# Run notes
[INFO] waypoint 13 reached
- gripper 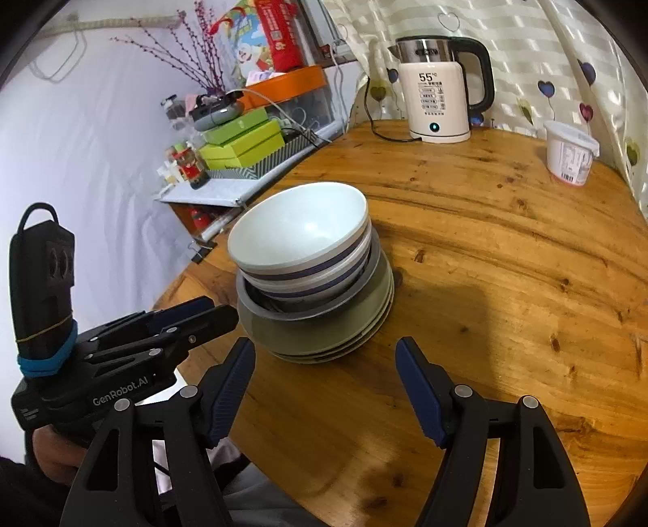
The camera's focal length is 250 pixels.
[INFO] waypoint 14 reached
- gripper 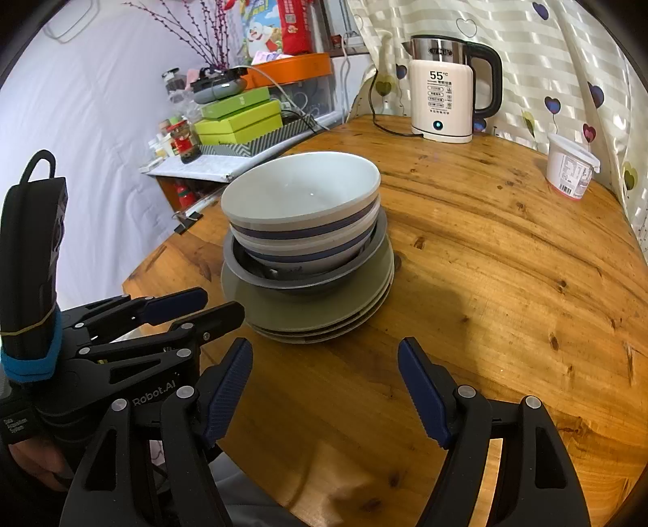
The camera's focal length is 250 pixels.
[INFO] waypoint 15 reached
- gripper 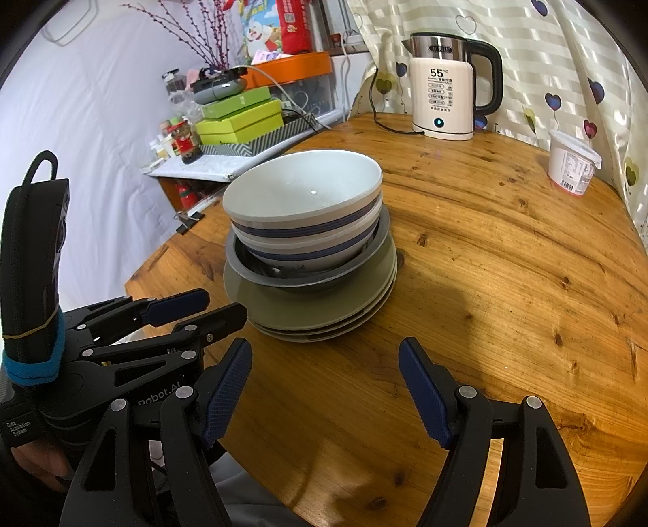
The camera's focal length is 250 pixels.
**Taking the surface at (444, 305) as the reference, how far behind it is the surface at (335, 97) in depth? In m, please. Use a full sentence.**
The depth gap between the surface at (444, 305) and the farther surface at (335, 97) is 0.491 metres.

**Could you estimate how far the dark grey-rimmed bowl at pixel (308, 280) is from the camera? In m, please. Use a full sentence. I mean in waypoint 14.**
The distance between the lens and the dark grey-rimmed bowl at pixel (308, 280) is 0.151 metres.

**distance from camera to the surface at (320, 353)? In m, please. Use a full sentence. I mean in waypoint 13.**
The distance from the camera to the surface at (320, 353) is 0.188 metres.

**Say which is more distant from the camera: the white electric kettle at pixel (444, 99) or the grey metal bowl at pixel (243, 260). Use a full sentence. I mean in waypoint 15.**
Comparing the white electric kettle at pixel (444, 99) with the grey metal bowl at pixel (243, 260), the object at greater depth is the white electric kettle.

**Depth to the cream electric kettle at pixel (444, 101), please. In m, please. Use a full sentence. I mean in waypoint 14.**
Along the camera's viewing axis, the cream electric kettle at pixel (444, 101) is 0.359 metres out.

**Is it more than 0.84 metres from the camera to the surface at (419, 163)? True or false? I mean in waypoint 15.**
False

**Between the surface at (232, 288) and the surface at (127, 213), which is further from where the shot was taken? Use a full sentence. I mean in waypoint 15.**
Looking at the surface at (127, 213) and the surface at (232, 288), the one further back is the surface at (127, 213).

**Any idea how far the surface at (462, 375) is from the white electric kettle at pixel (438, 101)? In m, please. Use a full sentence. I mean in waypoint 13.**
Between the surface at (462, 375) and the white electric kettle at pixel (438, 101), the distance is 0.476 metres.

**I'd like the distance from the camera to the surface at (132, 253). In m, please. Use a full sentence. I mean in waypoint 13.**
The distance between the lens and the surface at (132, 253) is 0.897 metres.

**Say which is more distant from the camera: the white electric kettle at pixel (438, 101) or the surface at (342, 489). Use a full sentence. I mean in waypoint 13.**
Ranking the white electric kettle at pixel (438, 101) and the surface at (342, 489) by depth, the farther comes out as the white electric kettle at pixel (438, 101).

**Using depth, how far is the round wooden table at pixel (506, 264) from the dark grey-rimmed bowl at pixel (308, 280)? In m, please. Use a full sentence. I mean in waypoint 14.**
The round wooden table at pixel (506, 264) and the dark grey-rimmed bowl at pixel (308, 280) sit about 0.204 metres from each other.

